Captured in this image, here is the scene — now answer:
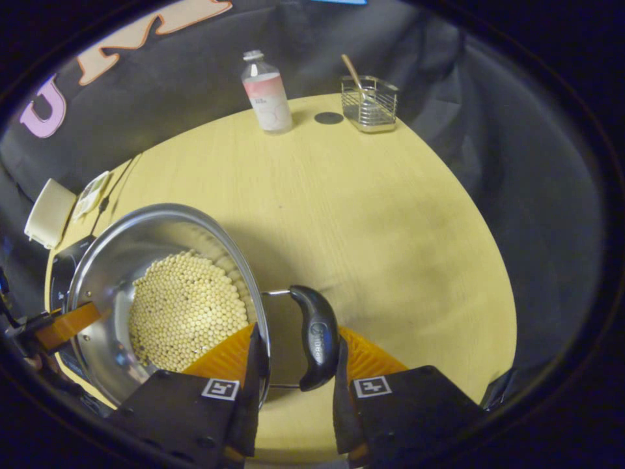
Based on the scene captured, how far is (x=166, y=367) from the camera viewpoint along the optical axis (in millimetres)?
142

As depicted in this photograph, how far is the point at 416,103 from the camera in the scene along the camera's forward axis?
1.456 feet

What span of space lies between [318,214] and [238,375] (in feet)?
0.674

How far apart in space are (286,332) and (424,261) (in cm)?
16.7

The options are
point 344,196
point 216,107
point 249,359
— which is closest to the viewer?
point 249,359

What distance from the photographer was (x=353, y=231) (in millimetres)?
231

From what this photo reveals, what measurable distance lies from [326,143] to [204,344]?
0.352 meters

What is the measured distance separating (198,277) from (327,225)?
0.157 m

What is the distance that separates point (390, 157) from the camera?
28.5cm

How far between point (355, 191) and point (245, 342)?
225 millimetres

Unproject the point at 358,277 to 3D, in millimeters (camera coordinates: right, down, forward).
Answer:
(47, 49, 205)

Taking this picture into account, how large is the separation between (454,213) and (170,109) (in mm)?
606

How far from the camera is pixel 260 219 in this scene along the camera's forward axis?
9.83 inches

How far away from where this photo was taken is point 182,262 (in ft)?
0.659

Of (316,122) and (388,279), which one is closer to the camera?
(388,279)

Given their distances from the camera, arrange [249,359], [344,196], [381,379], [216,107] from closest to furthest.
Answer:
[381,379] → [249,359] → [344,196] → [216,107]

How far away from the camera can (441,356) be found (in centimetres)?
15.2

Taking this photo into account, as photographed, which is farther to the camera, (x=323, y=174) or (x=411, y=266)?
(x=323, y=174)

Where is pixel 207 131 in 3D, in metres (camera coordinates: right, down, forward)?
(-0.236, -0.277, 0.388)

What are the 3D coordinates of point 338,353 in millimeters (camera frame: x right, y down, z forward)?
(16, 75, 99)

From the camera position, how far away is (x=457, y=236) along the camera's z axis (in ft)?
0.706

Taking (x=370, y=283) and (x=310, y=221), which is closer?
(x=370, y=283)

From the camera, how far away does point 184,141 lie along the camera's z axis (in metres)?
0.381
